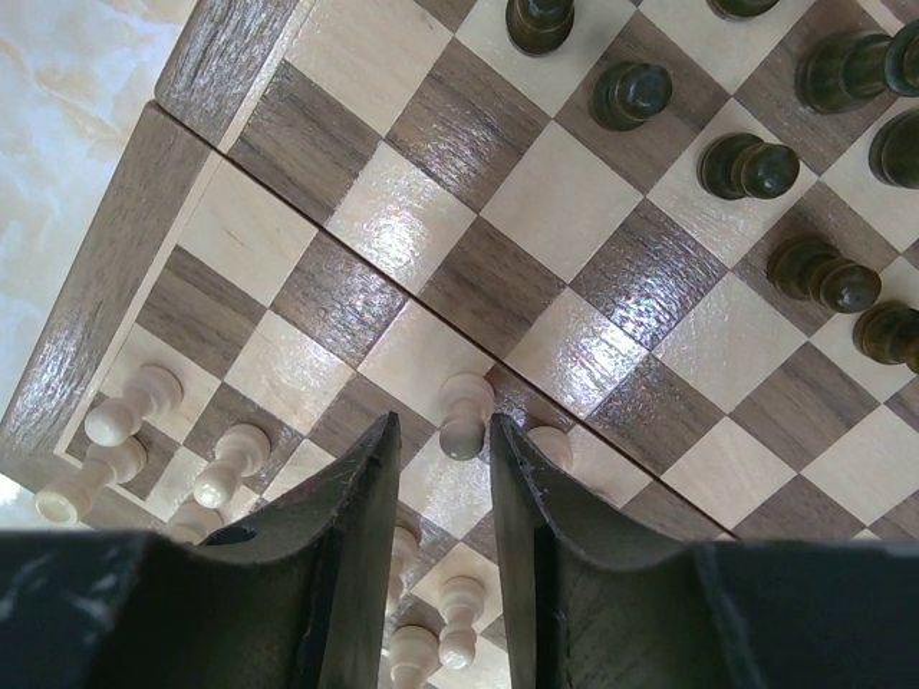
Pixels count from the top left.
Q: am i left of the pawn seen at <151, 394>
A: No
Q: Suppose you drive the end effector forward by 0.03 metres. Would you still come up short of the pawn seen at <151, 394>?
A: No
